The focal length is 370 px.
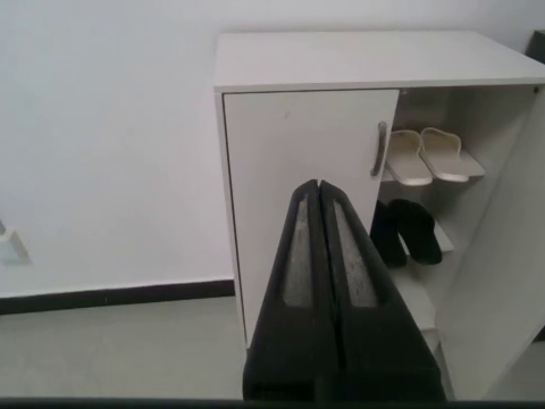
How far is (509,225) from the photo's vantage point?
1.901ft

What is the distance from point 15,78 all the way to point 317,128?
52.7cm

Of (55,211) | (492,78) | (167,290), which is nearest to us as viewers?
(492,78)

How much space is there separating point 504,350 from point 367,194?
0.373m

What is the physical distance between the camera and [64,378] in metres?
0.868

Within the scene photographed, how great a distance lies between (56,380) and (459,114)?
1.046 metres

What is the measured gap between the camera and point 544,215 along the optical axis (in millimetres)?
505

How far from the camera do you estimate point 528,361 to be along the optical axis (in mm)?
885

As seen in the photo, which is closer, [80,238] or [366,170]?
[366,170]

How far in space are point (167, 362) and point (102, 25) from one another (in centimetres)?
72.1

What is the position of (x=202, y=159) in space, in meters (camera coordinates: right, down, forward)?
(-0.141, -0.091, 0.763)

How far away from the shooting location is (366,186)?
53.8 centimetres

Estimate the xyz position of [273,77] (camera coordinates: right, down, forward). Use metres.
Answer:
(0.001, -0.149, 0.440)

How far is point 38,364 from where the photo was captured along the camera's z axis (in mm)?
893

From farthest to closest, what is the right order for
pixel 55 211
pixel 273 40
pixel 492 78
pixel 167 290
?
pixel 167 290, pixel 55 211, pixel 273 40, pixel 492 78

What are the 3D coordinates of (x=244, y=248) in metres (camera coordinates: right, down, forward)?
(-0.043, 0.067, 0.573)

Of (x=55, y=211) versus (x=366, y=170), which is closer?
(x=366, y=170)

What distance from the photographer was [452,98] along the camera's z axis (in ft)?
2.369

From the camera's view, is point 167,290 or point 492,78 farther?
point 167,290

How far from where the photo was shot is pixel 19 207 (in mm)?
789

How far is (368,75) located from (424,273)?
59.0 cm

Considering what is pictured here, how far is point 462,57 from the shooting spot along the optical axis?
520mm

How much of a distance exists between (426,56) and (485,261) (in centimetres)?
37.4
